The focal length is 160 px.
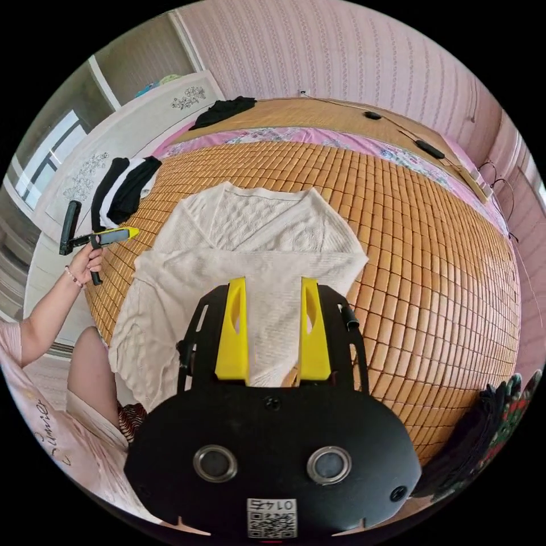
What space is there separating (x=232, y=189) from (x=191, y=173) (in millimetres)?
274

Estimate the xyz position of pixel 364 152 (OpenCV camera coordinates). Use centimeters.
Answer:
(29.9, -41.7, 37.9)

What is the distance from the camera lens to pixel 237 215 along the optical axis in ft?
1.12

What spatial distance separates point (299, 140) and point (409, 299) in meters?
0.59

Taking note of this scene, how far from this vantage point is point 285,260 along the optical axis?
10.29 inches

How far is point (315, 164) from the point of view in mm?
374

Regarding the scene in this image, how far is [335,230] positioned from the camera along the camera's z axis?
27.0cm

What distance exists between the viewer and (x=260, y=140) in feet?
1.63

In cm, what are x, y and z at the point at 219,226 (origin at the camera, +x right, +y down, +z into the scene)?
(-12.4, -12.0, 34.2)

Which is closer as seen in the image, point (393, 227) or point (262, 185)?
point (393, 227)

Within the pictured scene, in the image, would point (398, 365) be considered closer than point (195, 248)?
Yes

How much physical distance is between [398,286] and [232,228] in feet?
1.14

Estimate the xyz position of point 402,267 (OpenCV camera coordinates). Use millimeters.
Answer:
(238, -22, 240)

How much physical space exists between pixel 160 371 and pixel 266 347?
216 millimetres

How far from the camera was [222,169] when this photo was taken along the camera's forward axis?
44.0 centimetres

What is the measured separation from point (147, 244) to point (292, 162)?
481 mm

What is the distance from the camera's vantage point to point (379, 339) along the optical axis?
0.21 meters

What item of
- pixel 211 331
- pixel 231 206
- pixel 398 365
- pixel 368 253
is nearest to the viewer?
pixel 211 331

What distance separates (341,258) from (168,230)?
1.368 ft

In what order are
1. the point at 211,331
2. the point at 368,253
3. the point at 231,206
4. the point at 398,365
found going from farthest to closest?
the point at 231,206 → the point at 368,253 → the point at 398,365 → the point at 211,331

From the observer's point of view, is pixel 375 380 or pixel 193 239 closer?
pixel 375 380

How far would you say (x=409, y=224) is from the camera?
264mm

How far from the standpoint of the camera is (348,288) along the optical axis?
0.779 feet
